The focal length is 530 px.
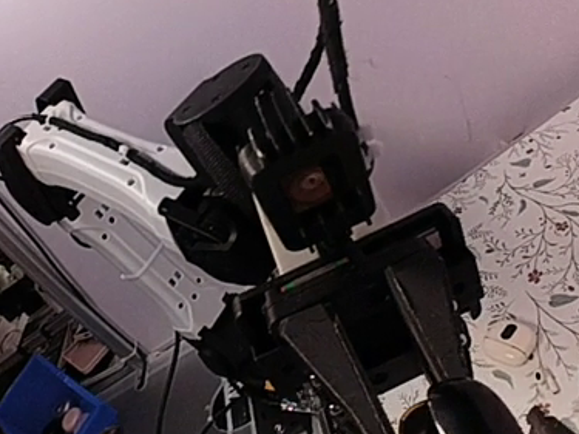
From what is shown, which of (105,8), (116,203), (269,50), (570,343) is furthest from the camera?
(269,50)

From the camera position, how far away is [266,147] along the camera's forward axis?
149 mm

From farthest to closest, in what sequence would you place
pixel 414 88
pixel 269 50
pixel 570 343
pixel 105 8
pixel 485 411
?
pixel 414 88, pixel 269 50, pixel 105 8, pixel 570 343, pixel 485 411

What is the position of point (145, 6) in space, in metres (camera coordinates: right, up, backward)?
(-0.187, 0.266, -0.622)

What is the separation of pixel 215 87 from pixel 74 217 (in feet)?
0.932

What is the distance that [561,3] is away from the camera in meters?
0.704

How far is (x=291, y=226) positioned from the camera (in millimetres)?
173

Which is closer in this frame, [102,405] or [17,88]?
[17,88]

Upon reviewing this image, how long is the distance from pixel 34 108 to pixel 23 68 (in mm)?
58

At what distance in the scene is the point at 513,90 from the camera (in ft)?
2.492

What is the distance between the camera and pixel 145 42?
2.109ft

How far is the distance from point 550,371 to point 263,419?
13.48 inches

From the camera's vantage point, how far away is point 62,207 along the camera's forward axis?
0.472 m

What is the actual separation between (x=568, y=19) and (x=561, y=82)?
10.7 cm

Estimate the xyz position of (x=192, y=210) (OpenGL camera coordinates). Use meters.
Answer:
(-0.065, 0.004, -0.348)

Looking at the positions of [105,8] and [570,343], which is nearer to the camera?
[570,343]

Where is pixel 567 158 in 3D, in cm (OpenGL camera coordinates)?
(36.9, 7.5, -63.0)

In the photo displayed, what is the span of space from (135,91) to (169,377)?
433mm

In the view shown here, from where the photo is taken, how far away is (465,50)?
71.9cm

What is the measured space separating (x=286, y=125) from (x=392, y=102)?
62.3cm

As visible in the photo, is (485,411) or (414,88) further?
(414,88)

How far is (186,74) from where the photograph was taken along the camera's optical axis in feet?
2.204

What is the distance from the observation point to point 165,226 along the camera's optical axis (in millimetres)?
353
